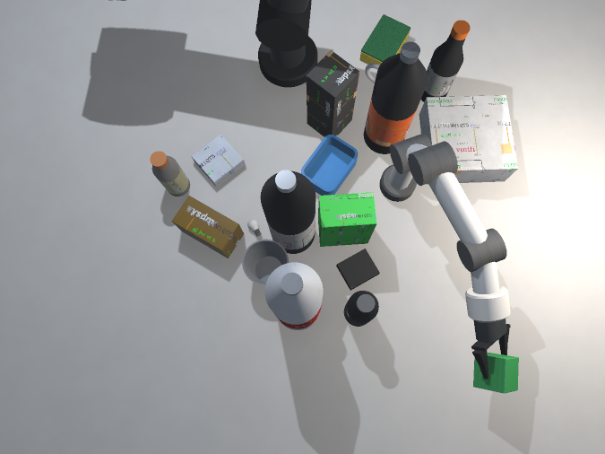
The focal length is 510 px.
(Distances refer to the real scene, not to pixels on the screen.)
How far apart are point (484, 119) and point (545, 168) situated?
182 millimetres

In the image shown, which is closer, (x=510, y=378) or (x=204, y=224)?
(x=510, y=378)

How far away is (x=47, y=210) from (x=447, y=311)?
0.832 meters

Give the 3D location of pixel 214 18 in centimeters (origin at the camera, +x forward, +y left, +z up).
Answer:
(116.6, 20.2, 48.0)

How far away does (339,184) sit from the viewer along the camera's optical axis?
1026 mm

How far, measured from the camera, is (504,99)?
1.018 metres

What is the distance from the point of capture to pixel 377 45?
3.594 ft

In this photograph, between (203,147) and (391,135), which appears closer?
(391,135)

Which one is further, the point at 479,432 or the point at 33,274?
the point at 33,274

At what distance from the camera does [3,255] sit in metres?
1.033

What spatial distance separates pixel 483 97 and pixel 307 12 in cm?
39.2

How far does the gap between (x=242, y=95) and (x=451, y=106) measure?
44.7 cm

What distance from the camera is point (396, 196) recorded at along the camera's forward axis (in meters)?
1.015

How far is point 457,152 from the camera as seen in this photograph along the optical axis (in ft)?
3.248

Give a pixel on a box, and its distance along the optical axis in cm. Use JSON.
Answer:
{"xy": [218, 160], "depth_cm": 104.6}

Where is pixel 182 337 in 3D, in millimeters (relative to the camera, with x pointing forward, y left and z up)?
(984, 229, -211)

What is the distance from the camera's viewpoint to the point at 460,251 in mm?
849

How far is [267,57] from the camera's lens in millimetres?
1098

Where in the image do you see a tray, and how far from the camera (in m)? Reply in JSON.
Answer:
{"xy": [330, 164], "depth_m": 1.066}

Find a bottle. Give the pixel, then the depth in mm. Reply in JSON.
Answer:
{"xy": [394, 99], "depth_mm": 850}
